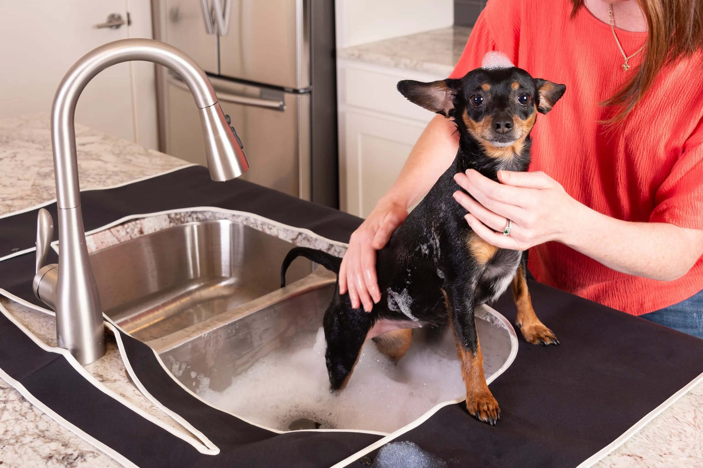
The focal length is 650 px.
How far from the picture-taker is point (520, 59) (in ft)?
4.22

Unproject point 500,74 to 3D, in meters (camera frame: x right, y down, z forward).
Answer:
(0.19, -0.20, 0.83)

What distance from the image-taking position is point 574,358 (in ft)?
3.22

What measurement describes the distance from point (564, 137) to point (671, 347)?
44cm

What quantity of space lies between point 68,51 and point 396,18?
1592 millimetres

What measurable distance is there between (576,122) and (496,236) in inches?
17.7

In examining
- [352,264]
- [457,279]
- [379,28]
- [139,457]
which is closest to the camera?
[139,457]

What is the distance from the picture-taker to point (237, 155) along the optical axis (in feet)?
2.74

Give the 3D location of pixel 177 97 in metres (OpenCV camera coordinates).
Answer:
(-0.88, -0.69, 3.29)

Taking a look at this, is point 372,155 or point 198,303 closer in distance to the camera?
point 198,303

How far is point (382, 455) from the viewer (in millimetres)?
774

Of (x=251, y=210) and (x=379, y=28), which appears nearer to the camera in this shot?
(x=251, y=210)

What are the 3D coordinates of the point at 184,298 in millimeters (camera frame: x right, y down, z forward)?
(-390, 150, 1514)

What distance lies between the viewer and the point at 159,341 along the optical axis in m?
1.13

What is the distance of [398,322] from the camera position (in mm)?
1100

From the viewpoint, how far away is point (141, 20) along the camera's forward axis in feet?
10.7

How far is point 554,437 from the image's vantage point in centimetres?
82

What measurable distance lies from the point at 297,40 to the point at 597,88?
178 centimetres

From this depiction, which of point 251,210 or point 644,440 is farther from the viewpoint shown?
point 251,210

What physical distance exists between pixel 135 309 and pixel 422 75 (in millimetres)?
1542

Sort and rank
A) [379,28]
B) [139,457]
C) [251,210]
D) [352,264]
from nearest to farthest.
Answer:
[139,457] → [352,264] → [251,210] → [379,28]

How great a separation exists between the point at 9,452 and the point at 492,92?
752 mm

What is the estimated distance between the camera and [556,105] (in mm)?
1230
